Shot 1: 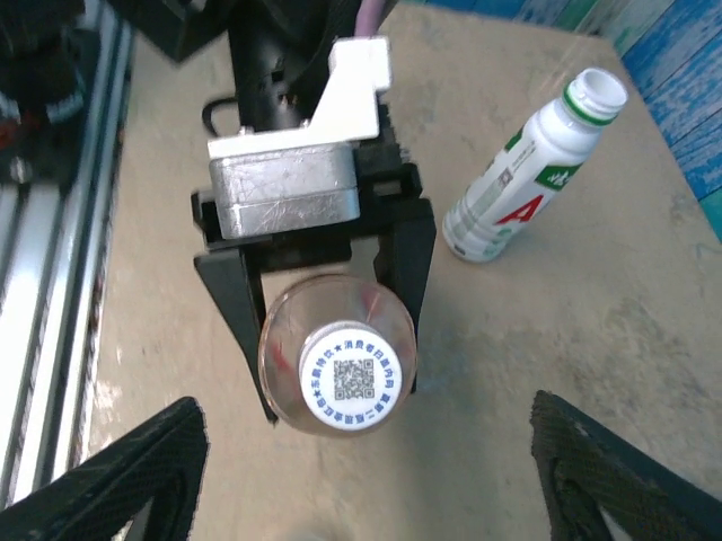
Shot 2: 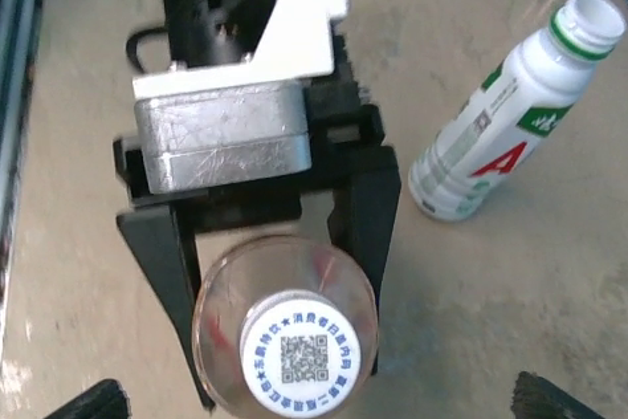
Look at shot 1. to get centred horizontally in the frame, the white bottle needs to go left.
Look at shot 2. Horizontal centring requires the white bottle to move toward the left.
